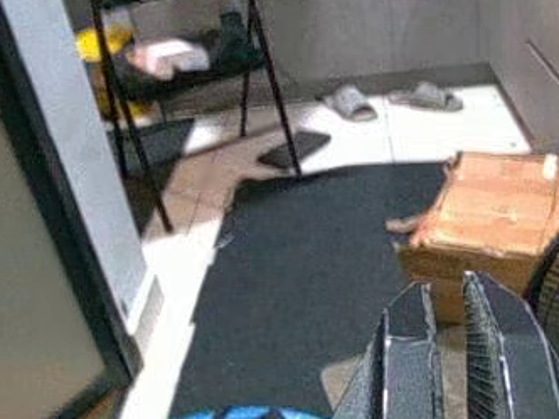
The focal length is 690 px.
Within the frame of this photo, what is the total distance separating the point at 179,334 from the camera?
1562mm

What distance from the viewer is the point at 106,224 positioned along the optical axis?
1.407 m

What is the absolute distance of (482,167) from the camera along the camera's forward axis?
150.0cm

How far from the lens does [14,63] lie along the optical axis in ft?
3.725

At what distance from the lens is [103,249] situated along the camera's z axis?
1376 millimetres

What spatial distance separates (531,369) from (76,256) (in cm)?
129.0

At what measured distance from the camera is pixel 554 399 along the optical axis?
7.6cm

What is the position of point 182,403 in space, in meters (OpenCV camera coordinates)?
(-0.188, 0.382, 1.384)

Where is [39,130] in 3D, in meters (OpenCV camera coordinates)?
(-0.393, -0.130, 1.192)

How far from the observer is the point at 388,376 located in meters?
0.084

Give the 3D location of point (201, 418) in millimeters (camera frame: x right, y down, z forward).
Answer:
(-70, 190, 635)

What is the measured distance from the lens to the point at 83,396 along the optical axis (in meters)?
1.386

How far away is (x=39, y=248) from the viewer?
4.094 feet
